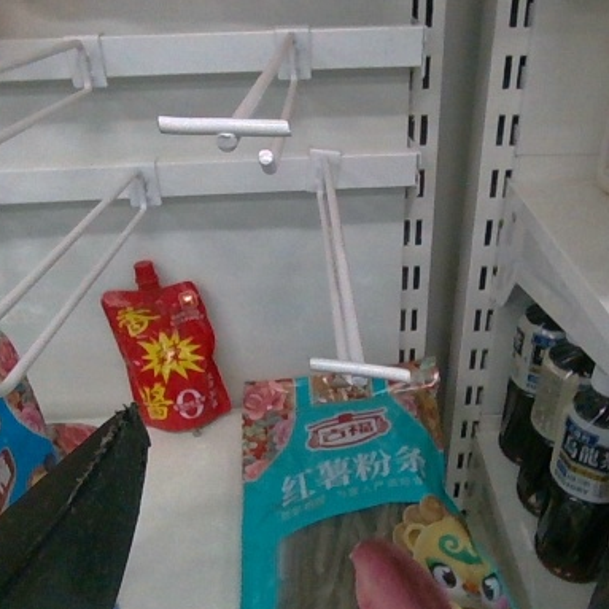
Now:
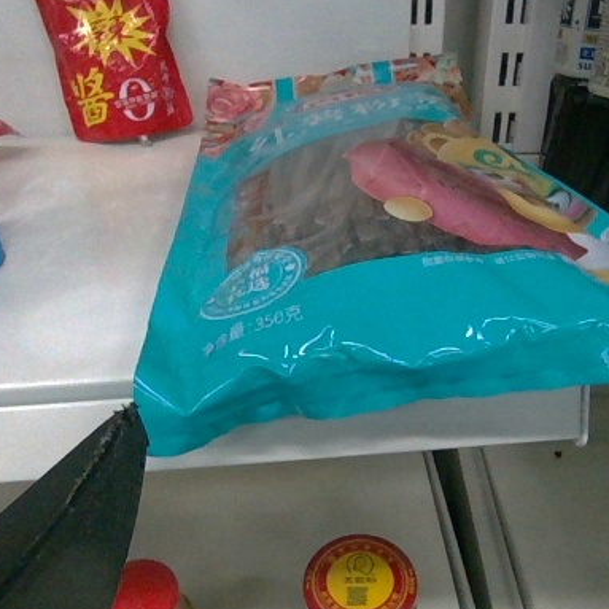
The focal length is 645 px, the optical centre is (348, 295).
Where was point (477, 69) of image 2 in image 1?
[452, 352]
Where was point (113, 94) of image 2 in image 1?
[172, 401]
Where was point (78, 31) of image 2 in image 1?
[146, 357]
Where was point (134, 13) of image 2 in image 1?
[188, 342]
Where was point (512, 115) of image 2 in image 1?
[480, 385]
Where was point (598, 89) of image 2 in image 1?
[536, 426]
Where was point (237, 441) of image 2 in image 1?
out of view
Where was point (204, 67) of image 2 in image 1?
[240, 369]
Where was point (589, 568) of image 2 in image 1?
out of view
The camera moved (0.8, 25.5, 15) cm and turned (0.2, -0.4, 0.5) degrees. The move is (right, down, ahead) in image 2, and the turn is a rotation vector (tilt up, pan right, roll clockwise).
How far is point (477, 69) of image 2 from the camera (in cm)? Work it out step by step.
In image 1: (452, 352)
Lens distortion: small
Corrected for the turn = (452, 352) rotated by (-0.2, 0.4, -0.5) degrees = (457, 353)
Parallax in y = 353 - 69 = 284 px
Pixels from centre = 353 - 295 = 58 px
Depth = (focal length * move down - pixels from centre * move ahead) / parallax = (645 * 25.5 - 58 * 15) / 284 = (16447.5 - 870) / 284 = 15577.5 / 284 = 54.9 cm
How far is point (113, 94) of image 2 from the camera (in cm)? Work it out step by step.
In image 1: (172, 401)
Lens distortion: small
Corrected for the turn = (172, 401) rotated by (-0.2, 0.4, -0.5) degrees = (178, 405)
Parallax in y = 405 - 94 = 311 px
Pixels from centre = 405 - 295 = 110 px
Depth = (focal length * move down - pixels from centre * move ahead) / parallax = (645 * 25.5 - 110 * 15) / 311 = (16447.5 - 1650) / 311 = 14797.5 / 311 = 47.6 cm
